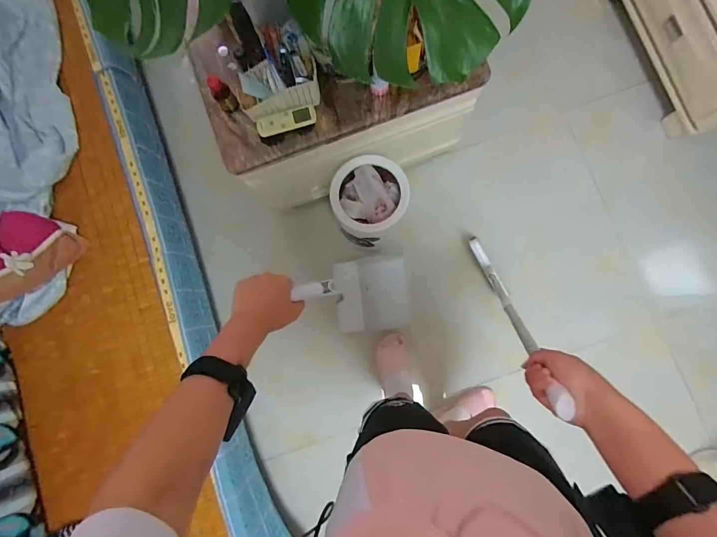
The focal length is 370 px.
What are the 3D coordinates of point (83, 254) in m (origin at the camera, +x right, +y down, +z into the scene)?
(-0.800, -0.040, 1.069)

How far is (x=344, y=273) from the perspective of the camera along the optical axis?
1202mm

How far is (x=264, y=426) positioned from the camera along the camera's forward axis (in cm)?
123.8

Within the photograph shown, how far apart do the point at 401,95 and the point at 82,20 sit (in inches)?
40.32

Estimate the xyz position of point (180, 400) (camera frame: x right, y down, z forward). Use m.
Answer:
(-0.164, 0.121, 0.338)

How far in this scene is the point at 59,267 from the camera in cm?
105.0

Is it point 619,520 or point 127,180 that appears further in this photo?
point 127,180

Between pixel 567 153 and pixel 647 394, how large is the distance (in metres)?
0.963

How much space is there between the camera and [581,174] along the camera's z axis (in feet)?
4.864

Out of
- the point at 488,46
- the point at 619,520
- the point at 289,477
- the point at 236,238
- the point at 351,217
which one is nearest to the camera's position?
the point at 619,520

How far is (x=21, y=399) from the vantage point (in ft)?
3.313

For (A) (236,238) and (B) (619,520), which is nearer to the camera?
(B) (619,520)

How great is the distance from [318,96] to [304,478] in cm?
115.7

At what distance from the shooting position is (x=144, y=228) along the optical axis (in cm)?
108.2

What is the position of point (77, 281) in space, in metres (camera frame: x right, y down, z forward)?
(-0.812, 0.037, 1.064)

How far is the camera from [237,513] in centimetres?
99.9

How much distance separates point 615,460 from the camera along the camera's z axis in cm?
36.0

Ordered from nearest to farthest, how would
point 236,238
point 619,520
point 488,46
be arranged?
point 619,520 < point 488,46 < point 236,238

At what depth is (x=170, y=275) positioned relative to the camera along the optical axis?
3.552 feet

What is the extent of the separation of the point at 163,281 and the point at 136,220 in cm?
20.7

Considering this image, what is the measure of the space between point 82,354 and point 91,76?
845mm

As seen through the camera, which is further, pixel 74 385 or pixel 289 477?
pixel 289 477

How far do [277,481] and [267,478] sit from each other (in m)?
0.035
